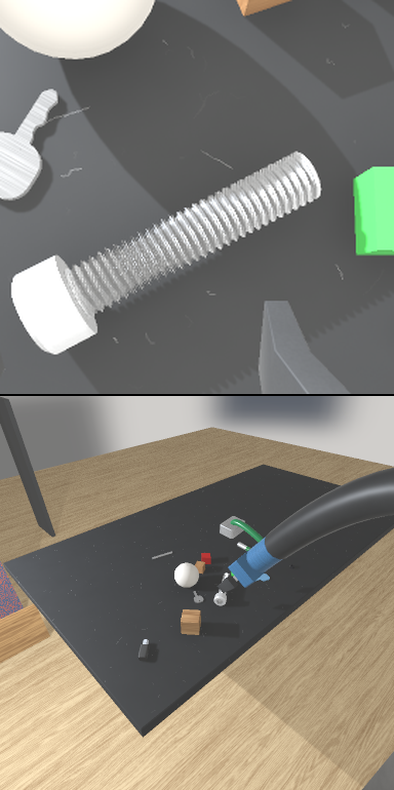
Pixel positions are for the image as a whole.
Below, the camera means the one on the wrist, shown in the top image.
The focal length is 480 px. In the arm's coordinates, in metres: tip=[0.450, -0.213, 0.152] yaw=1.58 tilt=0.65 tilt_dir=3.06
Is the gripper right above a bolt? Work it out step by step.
Bolt: at (216, 221)
Where the gripper would land if it went straight down: (139, 323)
Gap right in the image ~ 0.027 m
Gap up in the image ~ 0.037 m
Image right, in the arm's axes = (cos(yaw), sin(yaw)) = (cos(1.58), sin(1.58)) = (-0.009, 1.000)
Image up, in the arm's axes = (-sin(yaw), cos(yaw)) = (-1.000, -0.009)
Move = gap right * image right + gap up * image up = 0.027 * (-0.009, 1.000) + 0.037 * (-1.000, -0.009) = (-0.037, 0.027) m
New position = tip + move = (0.450, -0.213) + (-0.037, 0.027) = (0.413, -0.186) m
Length of the move = sqrt((-0.037)**2 + 0.027**2) = 0.046 m
Lined up (within 0.02 m)? 0.046 >= 0.02, so no
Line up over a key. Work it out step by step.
Key: at (13, 154)
Where the gripper would land if it went straight down: (139, 323)
Gap right in the image ~ -0.049 m
Gap up in the image ~ 0.064 m
Image right, in the arm's axes = (cos(yaw), sin(yaw)) = (cos(1.58), sin(1.58)) = (-0.009, 1.000)
Image up, in the arm's axes = (-sin(yaw), cos(yaw)) = (-1.000, -0.009)
Move = gap right * image right + gap up * image up = -0.049 * (-0.009, 1.000) + 0.064 * (-1.000, -0.009) = (-0.064, -0.050) m
New position = tip + move = (0.450, -0.213) + (-0.064, -0.050) = (0.386, -0.263) m
Length of the move = sqrt((-0.064)**2 + (-0.050)**2) = 0.081 m
Lined up before moving (within 0.02 m)? 0.081 >= 0.02, so no
